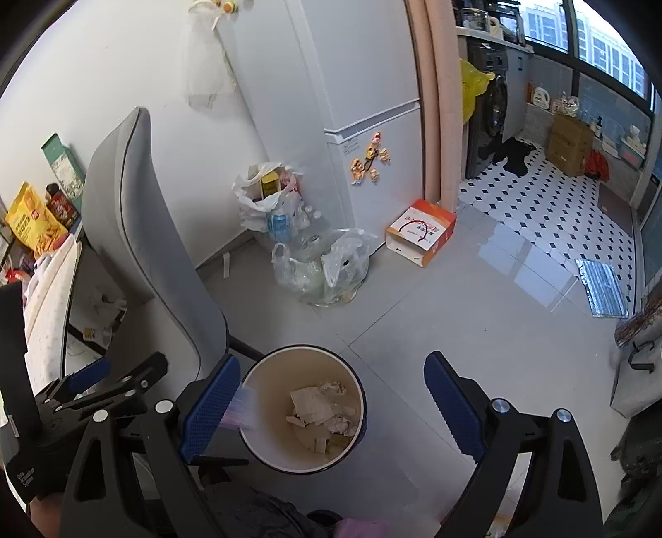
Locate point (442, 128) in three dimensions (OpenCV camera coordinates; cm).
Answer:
(42.2, -59.0, 76.6)

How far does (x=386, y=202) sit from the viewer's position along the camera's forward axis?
0.951 meters

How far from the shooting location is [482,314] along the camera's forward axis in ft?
2.741

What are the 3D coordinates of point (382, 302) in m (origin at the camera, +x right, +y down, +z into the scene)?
(0.199, 0.072, 0.960)

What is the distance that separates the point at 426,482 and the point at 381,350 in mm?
491

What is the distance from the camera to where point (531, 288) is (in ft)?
2.729

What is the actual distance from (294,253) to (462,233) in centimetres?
78.5

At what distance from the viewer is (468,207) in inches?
45.84

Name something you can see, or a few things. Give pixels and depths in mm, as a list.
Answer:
- fridge (332, 82): 511 mm
- plastic bags (322, 268): 891 mm

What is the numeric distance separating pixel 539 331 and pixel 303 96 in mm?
1160

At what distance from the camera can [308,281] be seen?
91.2cm

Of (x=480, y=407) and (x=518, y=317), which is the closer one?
(x=480, y=407)

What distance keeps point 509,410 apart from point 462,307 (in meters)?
0.919

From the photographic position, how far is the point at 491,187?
1227 mm

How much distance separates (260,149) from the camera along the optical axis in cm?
103.5

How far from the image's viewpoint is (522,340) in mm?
733

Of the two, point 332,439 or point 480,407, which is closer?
point 480,407

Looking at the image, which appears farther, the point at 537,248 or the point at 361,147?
the point at 537,248
